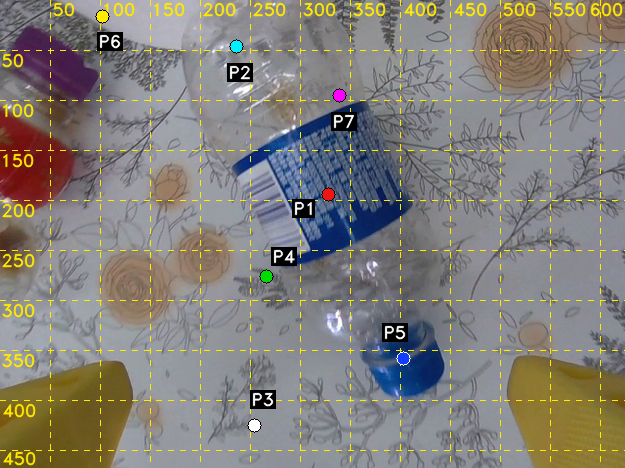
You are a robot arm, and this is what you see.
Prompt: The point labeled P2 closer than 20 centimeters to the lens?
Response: Yes.

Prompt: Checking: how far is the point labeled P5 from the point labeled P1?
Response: 7.2 centimeters.

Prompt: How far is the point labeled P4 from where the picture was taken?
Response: 18.6 centimeters.

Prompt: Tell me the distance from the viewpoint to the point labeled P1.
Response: 12.2 centimeters.

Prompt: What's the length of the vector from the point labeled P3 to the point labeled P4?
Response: 7.7 centimeters.

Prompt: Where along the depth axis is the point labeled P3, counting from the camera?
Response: 19.1 centimeters.

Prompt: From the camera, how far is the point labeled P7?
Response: 12.7 centimeters.

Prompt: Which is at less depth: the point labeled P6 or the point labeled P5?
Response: The point labeled P5.

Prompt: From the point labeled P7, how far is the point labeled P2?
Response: 3.9 centimeters.

